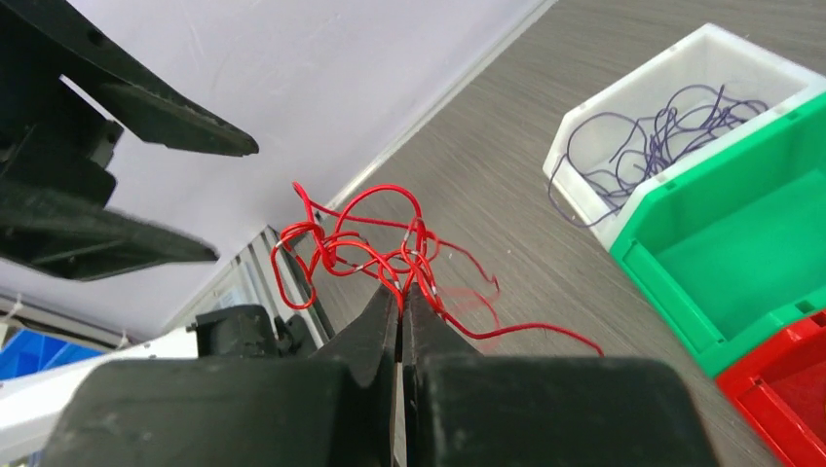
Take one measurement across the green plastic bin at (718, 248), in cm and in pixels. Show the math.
Physical size: about 12.2 cm
Edges: (709, 159), (806, 315)
Apparent size = sqrt((806 - 709)^2 + (315 - 159)^2) = 184 px
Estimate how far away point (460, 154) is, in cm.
56.3
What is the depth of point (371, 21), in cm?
60.6
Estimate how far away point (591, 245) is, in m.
0.404
